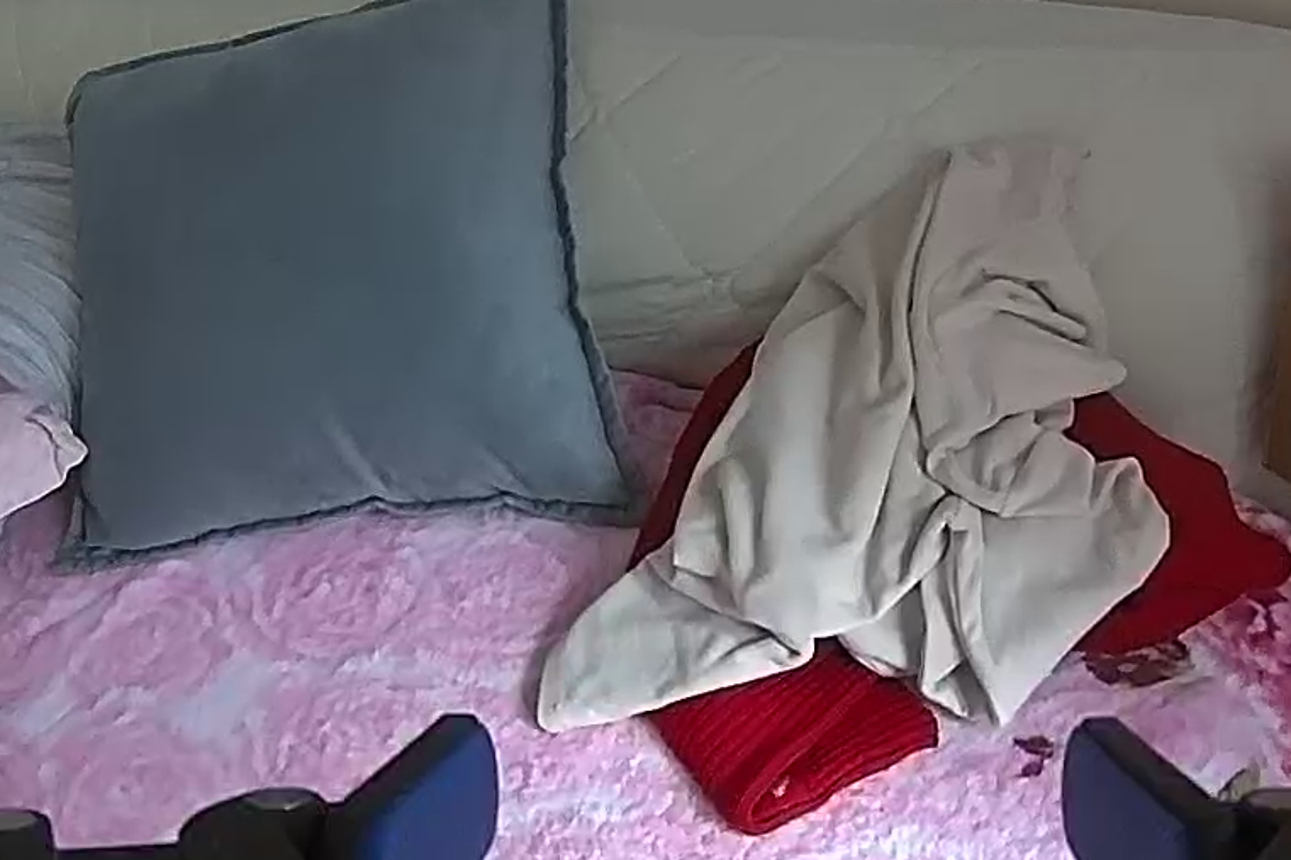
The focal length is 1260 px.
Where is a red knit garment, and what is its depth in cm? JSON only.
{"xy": [782, 745], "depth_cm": 65.3}
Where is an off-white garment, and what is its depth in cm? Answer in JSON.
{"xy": [894, 492], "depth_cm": 68.3}
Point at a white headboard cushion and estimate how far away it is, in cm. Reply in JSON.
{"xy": [743, 117], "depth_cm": 85.1}
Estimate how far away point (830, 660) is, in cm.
68.5
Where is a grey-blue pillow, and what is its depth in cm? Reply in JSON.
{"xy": [329, 294], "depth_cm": 80.2}
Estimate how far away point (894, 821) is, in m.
0.628
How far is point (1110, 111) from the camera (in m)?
0.777
